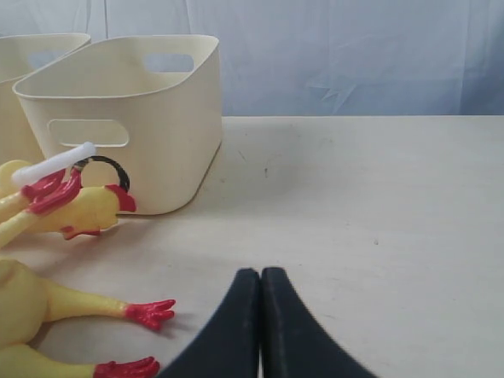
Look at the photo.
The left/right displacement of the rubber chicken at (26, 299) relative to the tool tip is 17cm left.
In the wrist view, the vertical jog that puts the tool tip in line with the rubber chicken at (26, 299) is 11cm down.
